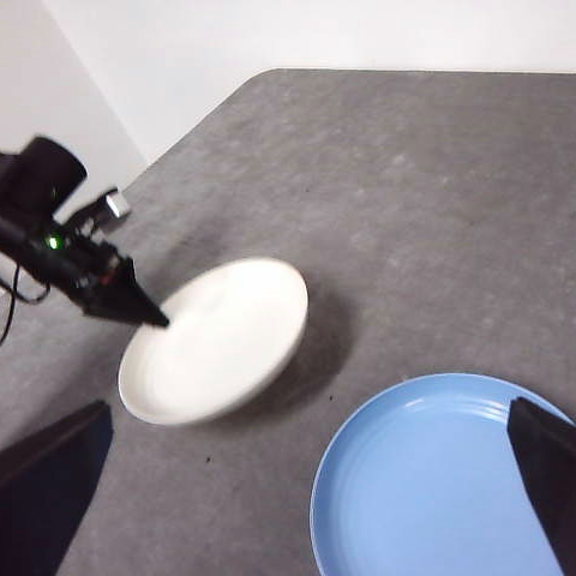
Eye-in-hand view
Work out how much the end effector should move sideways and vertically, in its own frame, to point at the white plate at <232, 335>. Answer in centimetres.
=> 7.7cm left and 16.7cm down
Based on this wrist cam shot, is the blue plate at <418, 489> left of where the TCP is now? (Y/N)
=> N
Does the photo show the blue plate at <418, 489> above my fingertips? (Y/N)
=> N
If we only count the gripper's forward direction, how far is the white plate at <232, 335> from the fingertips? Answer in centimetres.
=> 37.7cm
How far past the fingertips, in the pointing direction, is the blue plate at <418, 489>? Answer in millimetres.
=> 212mm
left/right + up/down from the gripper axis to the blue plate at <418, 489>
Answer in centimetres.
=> 7.9cm right and 21.0cm down
